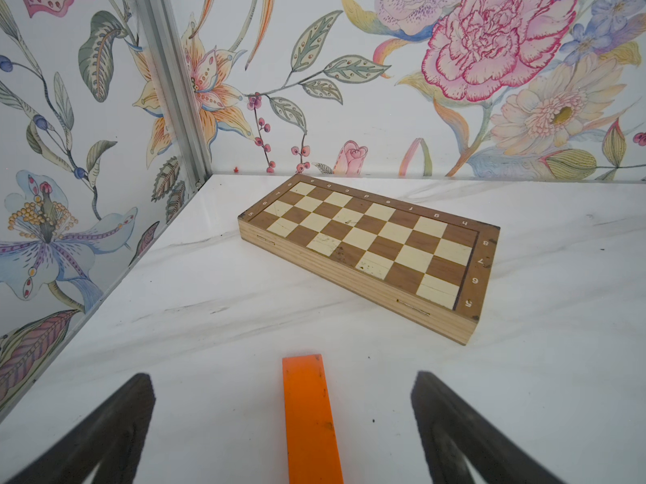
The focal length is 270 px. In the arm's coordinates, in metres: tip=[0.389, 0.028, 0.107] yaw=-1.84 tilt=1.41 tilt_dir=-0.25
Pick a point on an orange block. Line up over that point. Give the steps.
Orange block: pixel (308, 418)
Where the gripper would land: (298, 473)
Offset right in the picture ≈ 0.007 m
Offset up in the picture ≈ 0.025 m
Picture right, in the arm's axes = (cos(yaw), sin(yaw)) = (cos(-1.84), sin(-1.84)) = (-0.266, -0.964)
Picture up, in the arm's axes = (-sin(yaw), cos(yaw)) = (0.964, -0.266)
Move = offset right × picture right + offset up × picture up = 0.007 × (-0.266, -0.964) + 0.025 × (0.964, -0.266) = (0.022, -0.013) m
Target = tip + move = (0.389, 0.028) + (0.022, -0.013) = (0.411, 0.015) m
Distance to move = √(0.022² + (-0.013)²) = 0.026 m
Lined up already (within 0.02 m)? 0.026 ≥ 0.02, so no
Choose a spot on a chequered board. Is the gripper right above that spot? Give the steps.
Chequered board: pixel (366, 244)
Where the gripper would land: (298, 473)
Offset right in the picture ≈ 0.072 m
Offset up in the picture ≈ 0.157 m
Picture right, in the arm's axes = (cos(yaw), sin(yaw)) = (cos(-1.84), sin(-1.84)) = (-0.266, -0.964)
Picture up, in the arm's axes = (-sin(yaw), cos(yaw)) = (0.964, -0.266)
Move = offset right × picture right + offset up × picture up = 0.072 × (-0.266, -0.964) + 0.157 × (0.964, -0.266) = (0.132, -0.111) m
Target = tip + move = (0.389, 0.028) + (0.132, -0.111) = (0.521, -0.083) m
Distance to move = √(0.132² + (-0.111)²) = 0.172 m
Lined up (within 0.02 m)? 0.172 ≥ 0.02, so no
